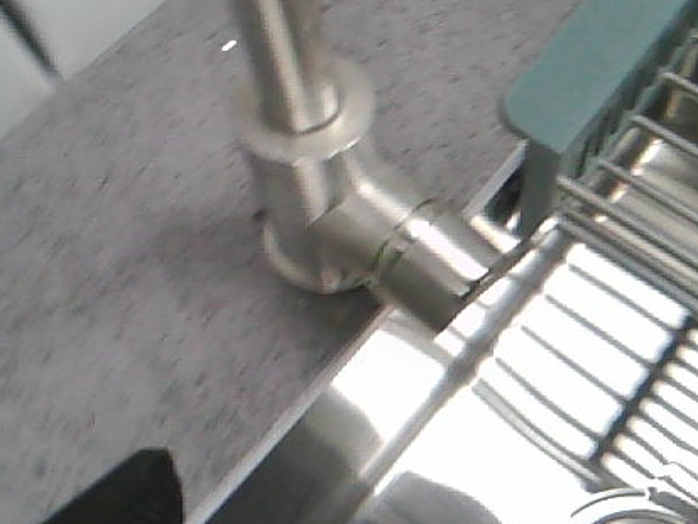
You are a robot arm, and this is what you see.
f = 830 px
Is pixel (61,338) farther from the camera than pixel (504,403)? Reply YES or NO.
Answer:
NO
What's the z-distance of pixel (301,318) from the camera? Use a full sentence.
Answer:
The z-distance from the camera to pixel (301,318) is 324 millimetres.
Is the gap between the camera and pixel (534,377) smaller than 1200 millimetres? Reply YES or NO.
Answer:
YES
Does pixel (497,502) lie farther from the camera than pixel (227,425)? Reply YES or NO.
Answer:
YES
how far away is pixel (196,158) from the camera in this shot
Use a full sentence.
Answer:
Along the camera's viewing axis, pixel (196,158) is 353 millimetres out.
